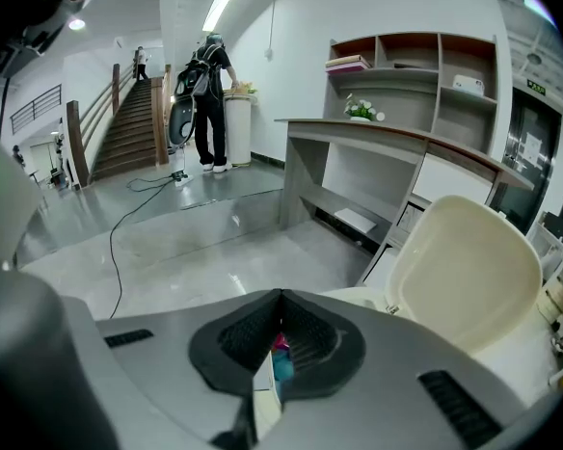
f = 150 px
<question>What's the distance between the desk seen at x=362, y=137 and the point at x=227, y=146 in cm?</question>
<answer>157.9</answer>
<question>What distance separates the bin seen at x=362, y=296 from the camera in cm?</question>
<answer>25.2</answer>
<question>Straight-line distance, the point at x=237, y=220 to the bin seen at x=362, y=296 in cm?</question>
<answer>82.7</answer>
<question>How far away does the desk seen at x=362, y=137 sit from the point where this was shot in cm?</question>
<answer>40.5</answer>
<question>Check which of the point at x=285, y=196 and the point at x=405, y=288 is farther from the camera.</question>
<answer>point at x=285, y=196</answer>
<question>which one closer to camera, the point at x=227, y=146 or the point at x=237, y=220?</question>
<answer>point at x=237, y=220</answer>
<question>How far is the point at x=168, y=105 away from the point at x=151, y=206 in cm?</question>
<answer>371.4</answer>
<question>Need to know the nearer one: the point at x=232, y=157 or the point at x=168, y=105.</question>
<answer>point at x=232, y=157</answer>
